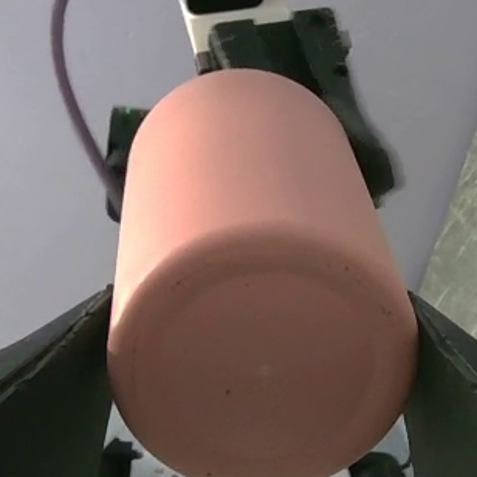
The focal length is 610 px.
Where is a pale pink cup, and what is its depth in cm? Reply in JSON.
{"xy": [262, 326], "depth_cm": 10.9}
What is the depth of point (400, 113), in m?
0.721
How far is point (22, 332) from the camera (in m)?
0.763
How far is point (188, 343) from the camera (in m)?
0.110
